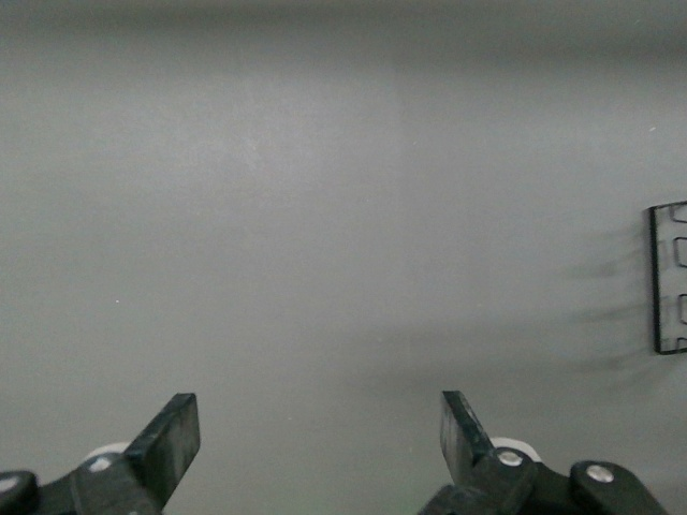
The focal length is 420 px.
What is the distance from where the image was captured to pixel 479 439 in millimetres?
117

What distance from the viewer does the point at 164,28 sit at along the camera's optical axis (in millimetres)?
570

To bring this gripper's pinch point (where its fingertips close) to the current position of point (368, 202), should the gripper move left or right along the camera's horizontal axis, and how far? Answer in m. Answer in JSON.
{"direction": "right", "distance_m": 0.042}

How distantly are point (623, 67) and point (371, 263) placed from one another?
45.3 cm

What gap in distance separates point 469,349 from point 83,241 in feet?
1.94

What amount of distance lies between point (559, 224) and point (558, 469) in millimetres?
384

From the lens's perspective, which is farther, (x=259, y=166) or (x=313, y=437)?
(x=313, y=437)

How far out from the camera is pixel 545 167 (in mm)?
600

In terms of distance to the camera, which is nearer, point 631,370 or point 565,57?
point 565,57

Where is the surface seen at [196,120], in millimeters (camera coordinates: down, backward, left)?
(-200, -585, 212)

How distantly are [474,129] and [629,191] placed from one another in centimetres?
24.8

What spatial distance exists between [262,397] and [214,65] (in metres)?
0.49

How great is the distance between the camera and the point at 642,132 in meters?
0.60

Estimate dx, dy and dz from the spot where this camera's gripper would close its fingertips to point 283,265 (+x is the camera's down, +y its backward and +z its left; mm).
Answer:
(-57, -445, 82)

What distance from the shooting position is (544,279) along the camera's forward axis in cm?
61.8

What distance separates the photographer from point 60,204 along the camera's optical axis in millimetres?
594

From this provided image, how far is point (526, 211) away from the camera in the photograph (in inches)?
23.87

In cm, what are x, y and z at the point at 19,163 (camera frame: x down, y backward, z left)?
(-14.0, -58.7, 46.6)

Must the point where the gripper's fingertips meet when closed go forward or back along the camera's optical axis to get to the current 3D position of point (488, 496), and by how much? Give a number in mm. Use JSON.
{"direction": "back", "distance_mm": 75}

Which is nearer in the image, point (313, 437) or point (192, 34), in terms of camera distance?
point (192, 34)

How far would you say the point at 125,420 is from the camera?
63.1cm

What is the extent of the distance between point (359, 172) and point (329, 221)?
0.08 meters

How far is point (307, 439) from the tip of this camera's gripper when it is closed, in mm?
522

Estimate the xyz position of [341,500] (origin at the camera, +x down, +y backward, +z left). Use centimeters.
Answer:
(37.5, -65.0, 0.8)

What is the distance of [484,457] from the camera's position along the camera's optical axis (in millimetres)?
111
